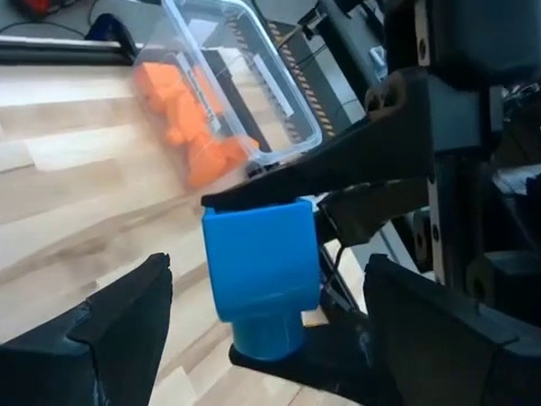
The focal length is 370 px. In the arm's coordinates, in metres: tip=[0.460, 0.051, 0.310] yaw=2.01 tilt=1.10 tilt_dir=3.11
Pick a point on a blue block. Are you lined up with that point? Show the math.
Blue block: at (259, 273)
Spot straight below the gripper: (270, 270)
Gap right in the image ≈ -0.007 m
Gap up in the image ≈ -0.003 m
Image right, in the arm's axes = (cos(yaw), sin(yaw)) = (cos(2.01), sin(2.01)) = (-0.425, 0.905)
Image up, in the arm's axes = (-sin(yaw), cos(yaw)) = (-0.905, -0.425)
Move = gap right * image right + gap up * image up = -0.007 * (-0.425, 0.905) + (-0.003) * (-0.905, -0.425) = (0.006, -0.005) m
Goal = tip + move = (0.460, 0.051) + (0.006, -0.005) = (0.466, 0.046) m
Distance to move = sqrt(0.006^2 + (-0.005)^2) = 0.008 m
Lined up (within 0.02 m)? 0.008 < 0.02, so yes
